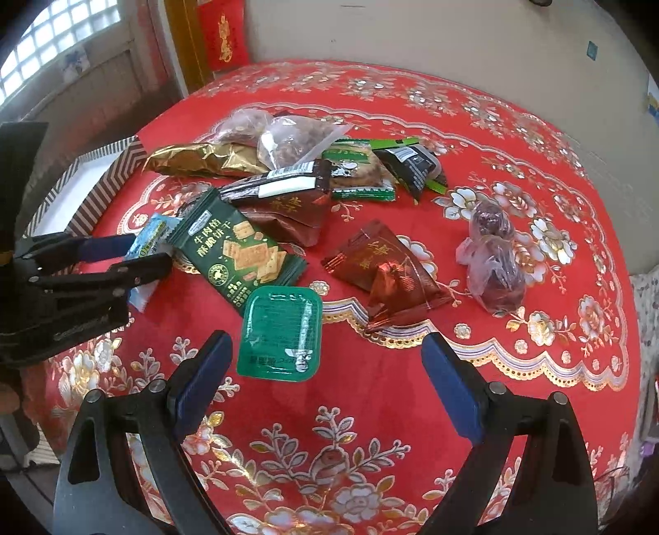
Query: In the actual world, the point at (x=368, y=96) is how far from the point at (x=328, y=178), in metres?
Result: 0.273
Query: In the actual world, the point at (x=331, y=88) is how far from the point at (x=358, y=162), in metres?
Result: 0.260
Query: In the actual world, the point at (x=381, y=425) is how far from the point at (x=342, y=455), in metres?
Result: 0.027
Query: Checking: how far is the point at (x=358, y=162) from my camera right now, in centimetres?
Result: 19.1
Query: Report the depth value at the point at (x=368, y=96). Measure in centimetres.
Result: 32.1
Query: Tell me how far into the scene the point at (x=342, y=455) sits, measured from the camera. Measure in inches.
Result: 4.3
